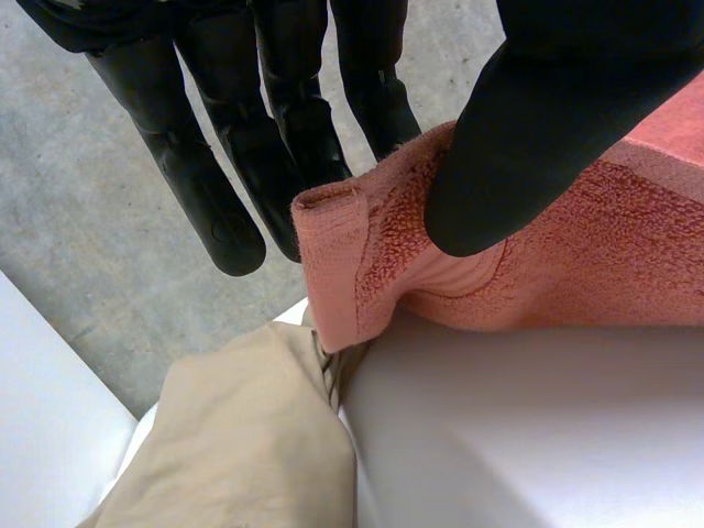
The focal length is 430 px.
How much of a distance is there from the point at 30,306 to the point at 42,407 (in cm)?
14.9

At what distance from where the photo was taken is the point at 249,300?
0.633 m

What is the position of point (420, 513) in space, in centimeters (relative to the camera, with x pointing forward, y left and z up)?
(21.2, -3.3, -12.1)

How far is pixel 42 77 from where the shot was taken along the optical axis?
515mm

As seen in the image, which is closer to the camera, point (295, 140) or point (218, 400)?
point (295, 140)

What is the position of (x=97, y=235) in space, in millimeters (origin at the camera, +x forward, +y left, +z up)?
(559, 334, 41)

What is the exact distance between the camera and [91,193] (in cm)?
54.9

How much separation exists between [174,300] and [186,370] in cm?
29.5

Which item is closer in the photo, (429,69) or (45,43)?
(45,43)

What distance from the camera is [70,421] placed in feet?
1.568

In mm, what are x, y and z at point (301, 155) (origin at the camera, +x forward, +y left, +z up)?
(140, 17, 36)

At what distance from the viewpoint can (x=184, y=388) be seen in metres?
0.321

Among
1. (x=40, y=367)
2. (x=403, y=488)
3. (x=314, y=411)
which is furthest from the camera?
(x=40, y=367)

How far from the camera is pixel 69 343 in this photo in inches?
22.38

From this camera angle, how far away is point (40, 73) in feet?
1.686

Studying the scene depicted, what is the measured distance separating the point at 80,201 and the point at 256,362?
0.388 m

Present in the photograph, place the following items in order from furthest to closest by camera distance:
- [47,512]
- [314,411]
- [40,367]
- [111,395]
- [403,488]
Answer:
[111,395]
[40,367]
[47,512]
[314,411]
[403,488]

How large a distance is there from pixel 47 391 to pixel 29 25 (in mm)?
426

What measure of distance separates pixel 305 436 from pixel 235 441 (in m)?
0.045

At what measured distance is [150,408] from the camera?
0.616 metres

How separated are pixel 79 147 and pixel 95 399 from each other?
0.318 metres

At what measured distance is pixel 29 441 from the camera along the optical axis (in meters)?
0.411
